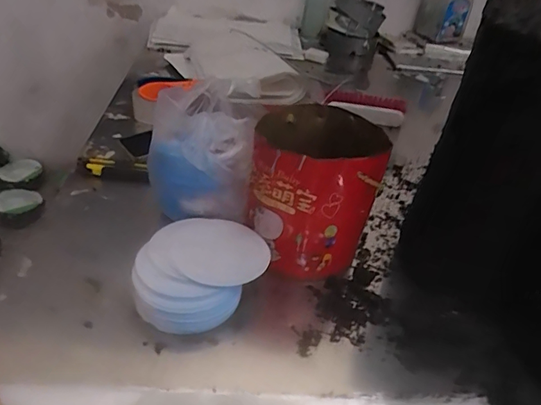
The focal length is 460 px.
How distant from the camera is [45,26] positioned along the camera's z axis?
1.455m

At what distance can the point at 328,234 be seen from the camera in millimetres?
577

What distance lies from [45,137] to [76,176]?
108.5 cm

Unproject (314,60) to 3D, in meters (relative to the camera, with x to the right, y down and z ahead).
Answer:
(0.125, -0.409, 1.332)

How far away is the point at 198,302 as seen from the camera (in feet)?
1.681

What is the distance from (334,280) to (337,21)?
37.27 inches

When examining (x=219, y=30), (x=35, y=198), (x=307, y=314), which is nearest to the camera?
(x=307, y=314)

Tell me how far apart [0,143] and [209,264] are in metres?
1.504

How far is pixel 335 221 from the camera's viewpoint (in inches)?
22.41

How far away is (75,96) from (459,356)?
4.793 feet

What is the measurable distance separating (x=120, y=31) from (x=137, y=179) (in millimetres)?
952

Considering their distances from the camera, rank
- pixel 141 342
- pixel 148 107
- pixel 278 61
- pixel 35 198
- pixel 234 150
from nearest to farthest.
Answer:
1. pixel 141 342
2. pixel 234 150
3. pixel 148 107
4. pixel 278 61
5. pixel 35 198

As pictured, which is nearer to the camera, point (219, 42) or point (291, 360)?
point (291, 360)

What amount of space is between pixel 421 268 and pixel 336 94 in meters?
0.518

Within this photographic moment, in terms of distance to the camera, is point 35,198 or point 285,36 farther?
point 35,198

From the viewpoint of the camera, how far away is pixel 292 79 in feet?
3.470

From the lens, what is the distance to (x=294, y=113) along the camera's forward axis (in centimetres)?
63.2

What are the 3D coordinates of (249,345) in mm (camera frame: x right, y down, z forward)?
(-24, 162, 524)

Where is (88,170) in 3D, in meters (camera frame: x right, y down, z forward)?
(-0.293, -0.052, 0.737)

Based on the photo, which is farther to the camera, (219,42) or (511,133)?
(219,42)

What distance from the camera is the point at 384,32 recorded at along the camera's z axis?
4.894 ft

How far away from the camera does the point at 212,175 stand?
57.7cm

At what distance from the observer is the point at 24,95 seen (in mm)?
1590
